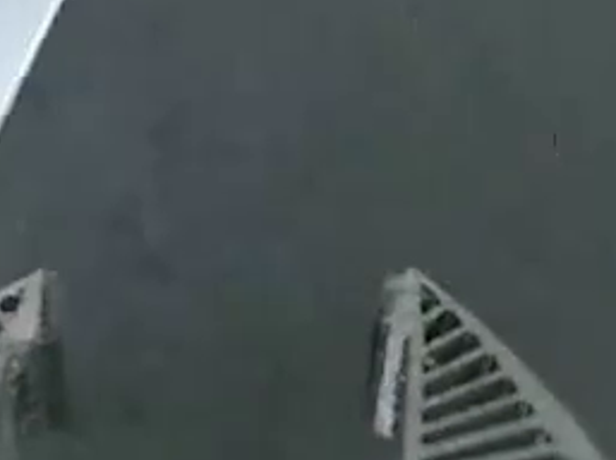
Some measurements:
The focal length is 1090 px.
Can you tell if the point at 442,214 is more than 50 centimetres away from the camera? no
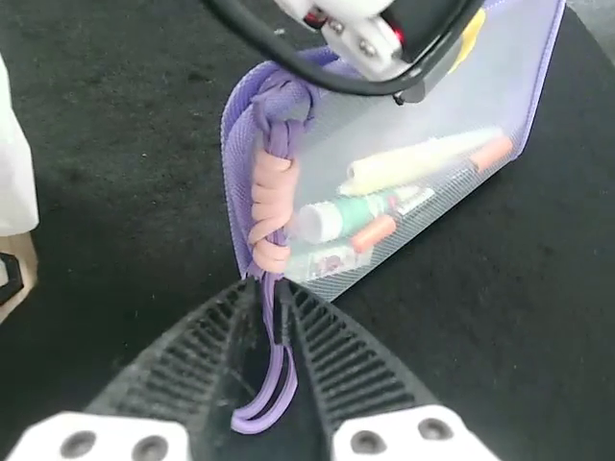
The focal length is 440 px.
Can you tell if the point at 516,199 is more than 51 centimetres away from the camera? no
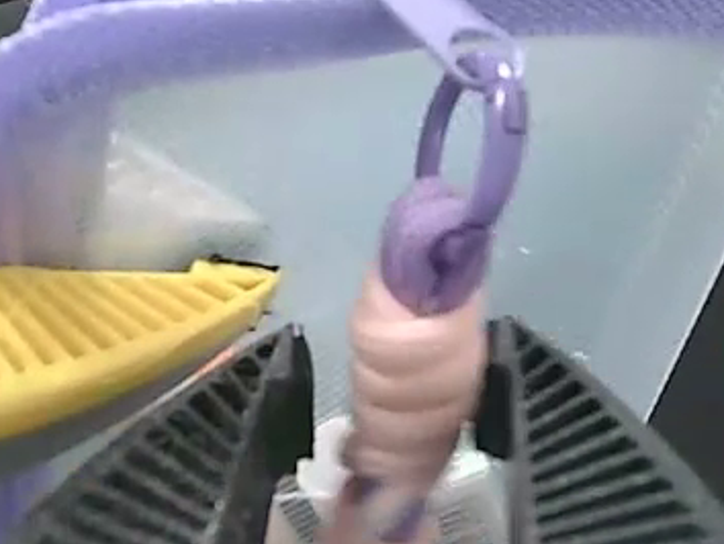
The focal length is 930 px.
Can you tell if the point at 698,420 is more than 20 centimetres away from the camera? yes
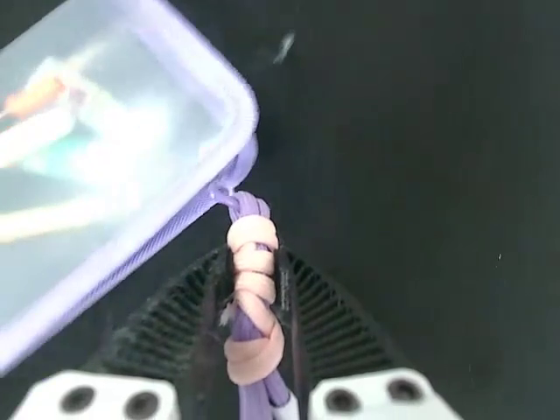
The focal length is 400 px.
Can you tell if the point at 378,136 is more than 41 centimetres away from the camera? no
